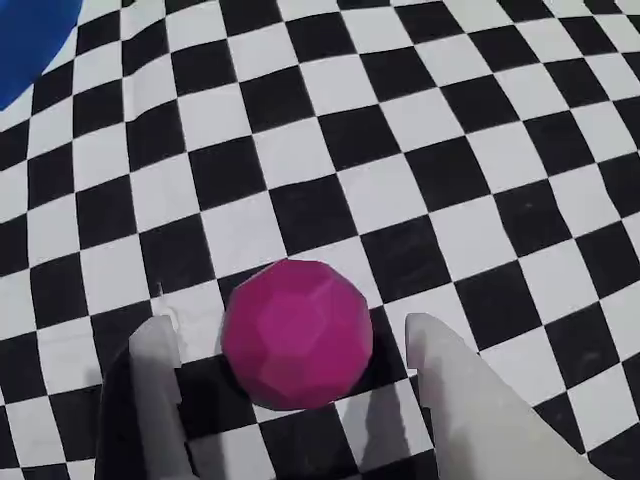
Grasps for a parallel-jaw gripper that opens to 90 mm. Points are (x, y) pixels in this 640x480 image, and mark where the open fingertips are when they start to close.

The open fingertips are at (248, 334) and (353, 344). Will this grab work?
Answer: No

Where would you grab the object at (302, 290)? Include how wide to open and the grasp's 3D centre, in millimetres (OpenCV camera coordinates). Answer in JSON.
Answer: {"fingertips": [[194, 383], [410, 304]], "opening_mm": 57, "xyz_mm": [-14, 26, 129]}

